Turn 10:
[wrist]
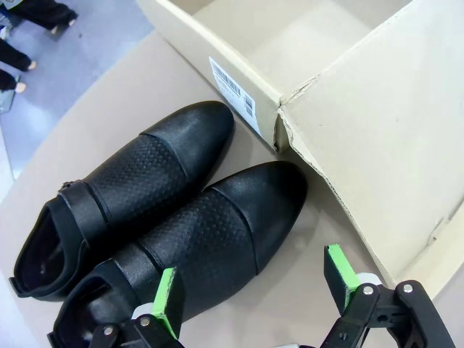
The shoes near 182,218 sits 0.208 metres from the camera.
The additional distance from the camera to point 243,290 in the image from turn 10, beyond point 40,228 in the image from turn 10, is 0.059 metres.
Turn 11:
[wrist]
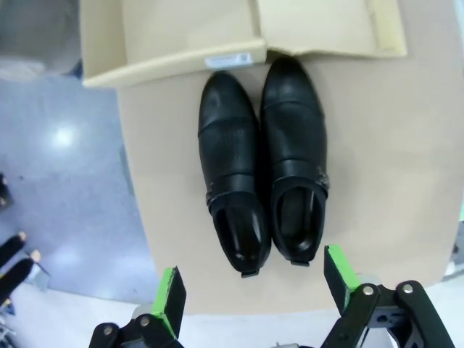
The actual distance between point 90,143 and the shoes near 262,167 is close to 1.294 metres.
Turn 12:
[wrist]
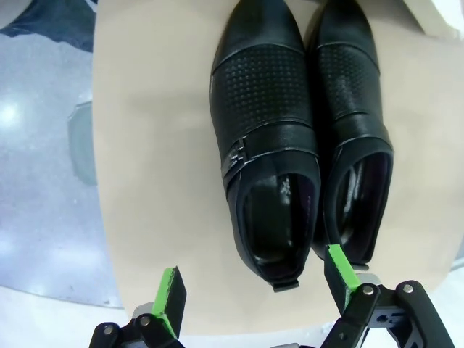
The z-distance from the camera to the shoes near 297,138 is 0.183 metres.
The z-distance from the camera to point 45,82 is 0.910 metres.
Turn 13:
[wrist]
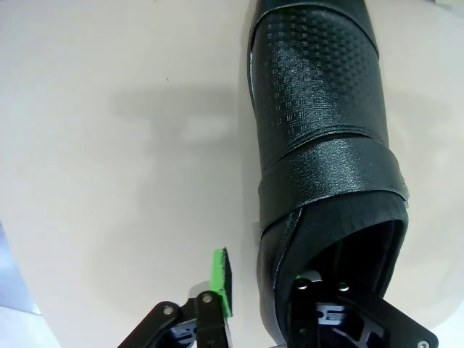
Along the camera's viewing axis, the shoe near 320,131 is 0.104 metres out.
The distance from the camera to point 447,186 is 0.206 metres.
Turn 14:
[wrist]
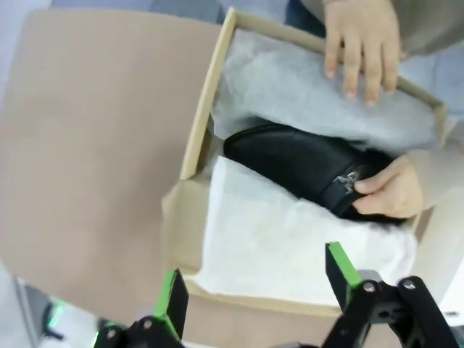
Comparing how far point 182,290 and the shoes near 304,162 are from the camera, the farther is the shoes near 304,162.
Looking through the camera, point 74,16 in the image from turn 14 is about 0.339 metres away.
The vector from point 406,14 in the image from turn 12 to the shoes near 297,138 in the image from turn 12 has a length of 0.260 metres.
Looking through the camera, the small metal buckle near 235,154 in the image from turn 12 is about 0.200 metres away.
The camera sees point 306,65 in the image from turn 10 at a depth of 0.256 metres.
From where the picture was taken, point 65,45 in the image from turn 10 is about 1.384 metres away.
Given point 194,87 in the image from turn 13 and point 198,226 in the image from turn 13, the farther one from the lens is point 198,226 in the image from turn 13.
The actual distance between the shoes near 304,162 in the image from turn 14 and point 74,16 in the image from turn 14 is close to 0.475 metres.
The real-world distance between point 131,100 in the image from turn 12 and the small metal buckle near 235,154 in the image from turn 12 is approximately 0.127 metres.
